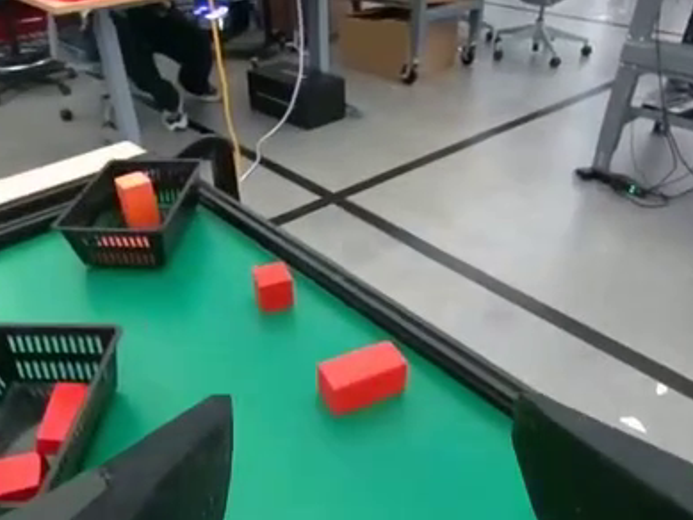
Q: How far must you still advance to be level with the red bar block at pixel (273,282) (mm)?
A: 388 millimetres
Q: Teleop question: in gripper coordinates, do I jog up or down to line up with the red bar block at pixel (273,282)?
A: Down
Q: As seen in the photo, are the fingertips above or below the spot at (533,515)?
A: Above
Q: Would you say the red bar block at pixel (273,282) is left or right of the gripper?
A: Left
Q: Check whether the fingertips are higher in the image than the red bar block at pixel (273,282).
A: No
